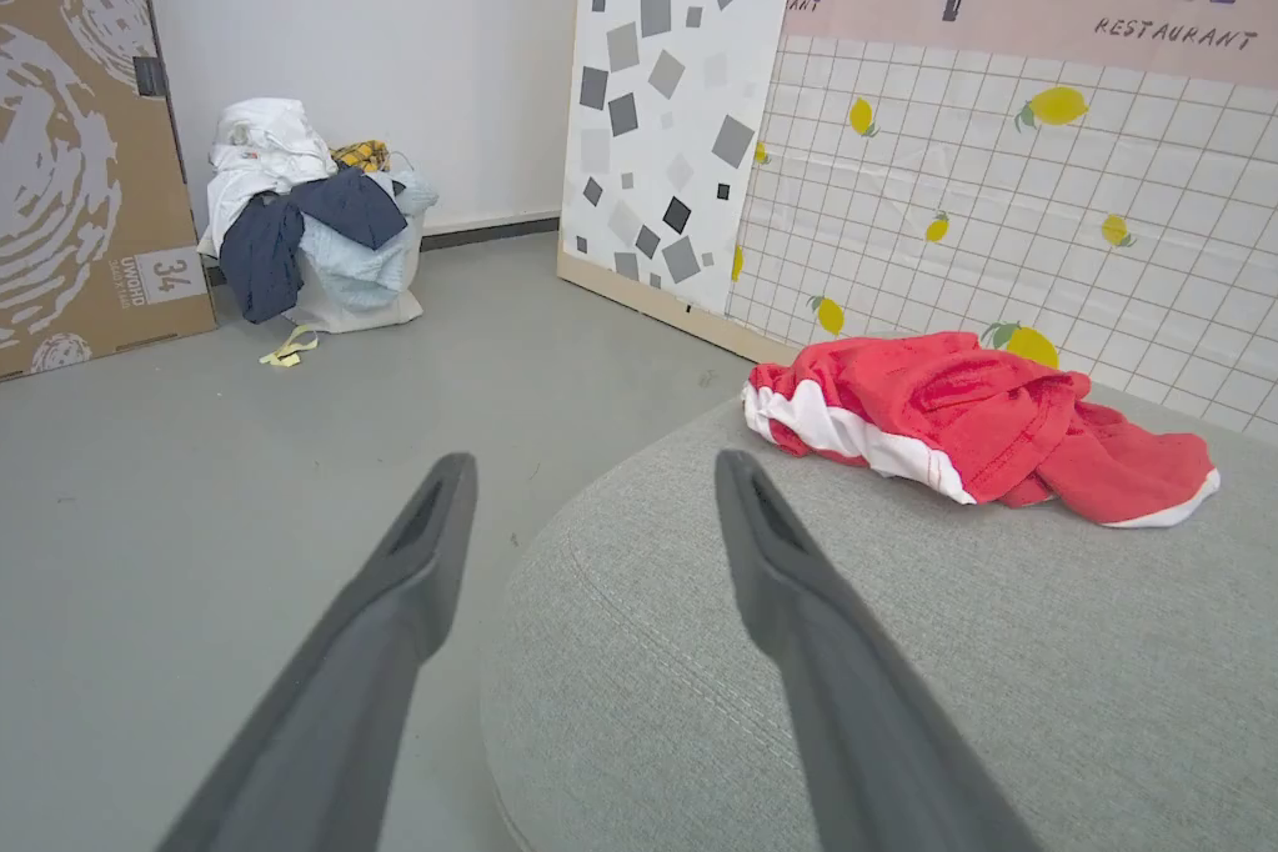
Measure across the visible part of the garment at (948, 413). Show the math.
True size ≈ 25.5 cm
Edge pixels: (785, 366), (1213, 490)
Size in pixels = √((1213 - 785)² + (490 - 366)²) = 446 px
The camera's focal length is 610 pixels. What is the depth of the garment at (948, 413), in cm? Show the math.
Distance from the camera = focal length × true size / size in pixels = 610 × 25.5 / 446 = 34.9 cm
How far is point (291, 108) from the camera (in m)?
1.144
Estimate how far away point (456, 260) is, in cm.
186.1
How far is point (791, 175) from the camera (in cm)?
112.7
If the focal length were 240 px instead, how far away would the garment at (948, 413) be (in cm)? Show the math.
Distance from the camera = focal length × true size / size in pixels = 240 × 25.5 / 446 = 13.7 cm
